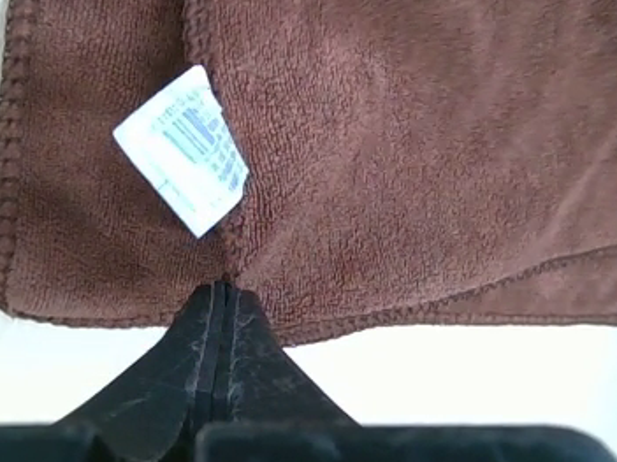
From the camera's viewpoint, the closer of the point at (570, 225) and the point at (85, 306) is the point at (85, 306).
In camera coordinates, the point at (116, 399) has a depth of 8.4 centimetres.
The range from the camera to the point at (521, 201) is 22.4 centimetres.
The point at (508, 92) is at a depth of 20.7 centimetres.
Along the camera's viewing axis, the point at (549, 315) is 26.5 centimetres out.
